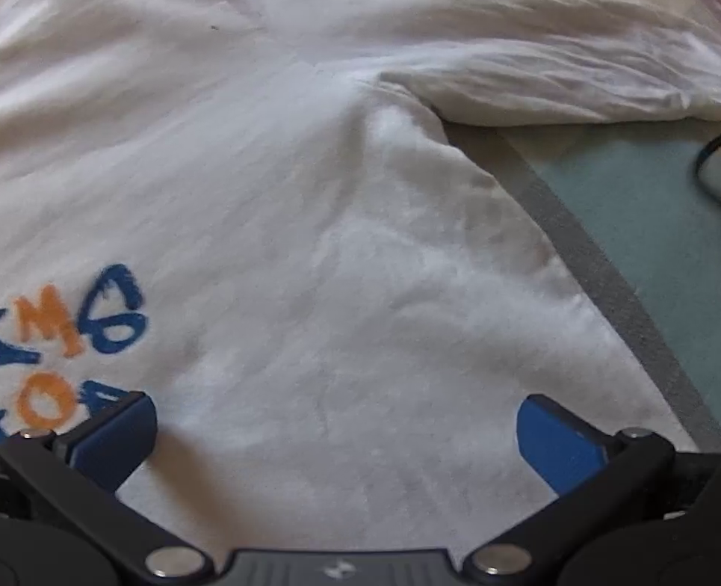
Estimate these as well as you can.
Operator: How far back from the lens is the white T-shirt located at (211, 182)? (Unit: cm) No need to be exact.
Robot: 18 centimetres or so.
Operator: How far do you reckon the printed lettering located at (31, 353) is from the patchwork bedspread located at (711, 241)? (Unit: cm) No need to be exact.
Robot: Around 34 centimetres.
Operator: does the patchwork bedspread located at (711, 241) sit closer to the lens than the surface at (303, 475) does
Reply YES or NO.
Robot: NO
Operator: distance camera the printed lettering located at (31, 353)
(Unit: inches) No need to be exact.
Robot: Its depth is about 6 inches.
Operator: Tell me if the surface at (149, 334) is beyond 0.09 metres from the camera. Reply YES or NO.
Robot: YES
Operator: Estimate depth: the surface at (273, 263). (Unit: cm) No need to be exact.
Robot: It's about 18 centimetres away.
